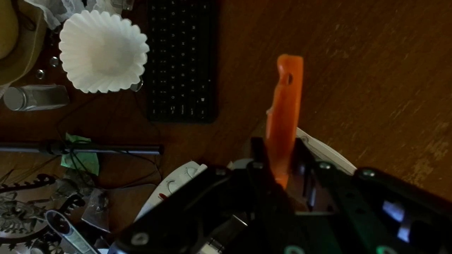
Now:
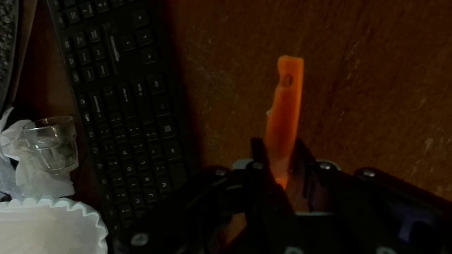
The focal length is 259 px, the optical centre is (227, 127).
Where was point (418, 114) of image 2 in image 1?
[336, 11]
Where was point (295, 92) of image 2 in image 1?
moved
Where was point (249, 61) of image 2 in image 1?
out of view
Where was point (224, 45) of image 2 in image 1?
out of view
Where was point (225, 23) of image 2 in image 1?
out of view
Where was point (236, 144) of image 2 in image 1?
[242, 13]
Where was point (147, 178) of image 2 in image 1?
[183, 21]
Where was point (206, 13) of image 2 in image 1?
out of view
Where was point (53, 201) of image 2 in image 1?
[121, 18]
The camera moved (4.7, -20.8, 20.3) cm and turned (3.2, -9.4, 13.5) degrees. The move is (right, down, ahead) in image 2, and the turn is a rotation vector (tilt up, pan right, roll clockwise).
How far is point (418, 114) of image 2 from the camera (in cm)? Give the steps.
Match in image 1: (336, 11)
Lens distortion: small
With the camera's turn undone = (336, 11) rotated by (-3.2, 9.4, -13.5) degrees = (355, -9)
Disparity in y = -9 − 114 = -123 px
Pixels from centre = -9 − 127 = -136 px
Depth = (focal length × move down − pixels from centre × move ahead) ÷ disparity = (259 × (-20.8) − (-136) × 20.3) ÷ (-123) = (-5387.2 − (-2760.8)) ÷ (-123) = -2626.4 ÷ (-123) = 21.4 cm
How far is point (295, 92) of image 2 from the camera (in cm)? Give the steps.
Match in image 1: it moved, so can't triangulate
Estimated depth ≈ 15.0 cm
